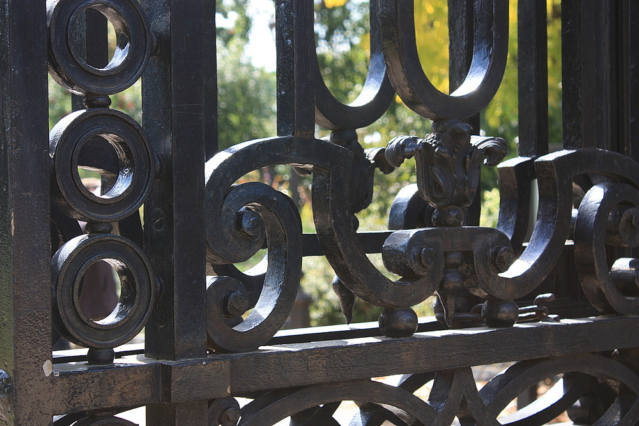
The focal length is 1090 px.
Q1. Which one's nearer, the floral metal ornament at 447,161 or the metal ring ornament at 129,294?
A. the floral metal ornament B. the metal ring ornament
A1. B. the metal ring ornament

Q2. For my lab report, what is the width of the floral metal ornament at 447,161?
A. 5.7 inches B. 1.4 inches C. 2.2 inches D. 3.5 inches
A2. A. 5.7 inches

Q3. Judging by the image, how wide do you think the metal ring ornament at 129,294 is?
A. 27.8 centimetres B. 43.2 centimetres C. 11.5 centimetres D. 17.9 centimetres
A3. C. 11.5 centimetres

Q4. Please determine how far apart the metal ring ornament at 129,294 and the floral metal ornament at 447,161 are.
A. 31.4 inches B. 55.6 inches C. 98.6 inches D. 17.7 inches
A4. D. 17.7 inches

